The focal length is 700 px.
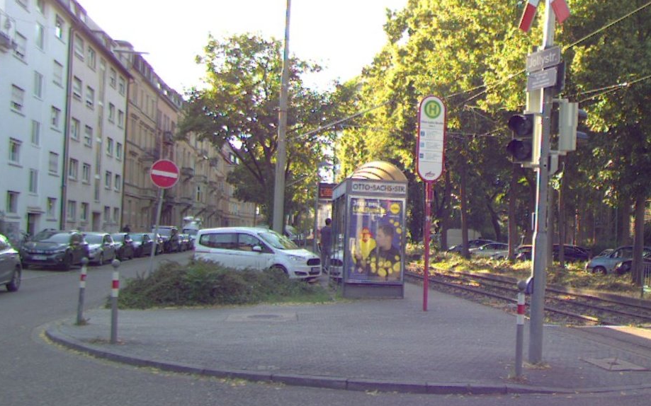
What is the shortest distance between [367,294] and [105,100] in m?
51.6

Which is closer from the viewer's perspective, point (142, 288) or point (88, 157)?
point (142, 288)

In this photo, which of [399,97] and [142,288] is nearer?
[142,288]

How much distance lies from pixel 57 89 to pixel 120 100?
17617 mm

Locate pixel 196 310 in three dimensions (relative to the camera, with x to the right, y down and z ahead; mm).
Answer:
(-2212, 1808, 12500)

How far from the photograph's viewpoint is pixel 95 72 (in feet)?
186

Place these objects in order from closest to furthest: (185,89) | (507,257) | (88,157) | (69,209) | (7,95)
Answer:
(507,257) → (185,89) → (7,95) → (69,209) → (88,157)

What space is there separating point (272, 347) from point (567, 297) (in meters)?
11.8

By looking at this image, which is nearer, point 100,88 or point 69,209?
point 69,209

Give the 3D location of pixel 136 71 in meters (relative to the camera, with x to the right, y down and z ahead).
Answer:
(-17.68, -12.01, 69.64)

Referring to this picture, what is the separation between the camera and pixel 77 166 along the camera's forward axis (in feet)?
173

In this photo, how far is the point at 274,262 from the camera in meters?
20.9

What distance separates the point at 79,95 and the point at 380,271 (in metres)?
42.6

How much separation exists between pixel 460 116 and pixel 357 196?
17.1 m

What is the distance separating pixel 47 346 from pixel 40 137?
3909cm

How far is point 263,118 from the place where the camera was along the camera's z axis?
35337 millimetres

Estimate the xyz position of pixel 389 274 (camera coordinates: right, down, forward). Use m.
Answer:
(1.44, 1.52, 15.40)

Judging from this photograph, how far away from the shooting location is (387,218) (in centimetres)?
1549

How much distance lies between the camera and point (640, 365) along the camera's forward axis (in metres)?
7.63

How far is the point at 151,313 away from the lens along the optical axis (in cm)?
1189

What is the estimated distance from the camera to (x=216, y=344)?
8.62 meters

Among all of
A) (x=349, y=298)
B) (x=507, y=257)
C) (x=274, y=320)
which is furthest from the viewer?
(x=507, y=257)

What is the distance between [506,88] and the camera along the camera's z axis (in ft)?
75.5
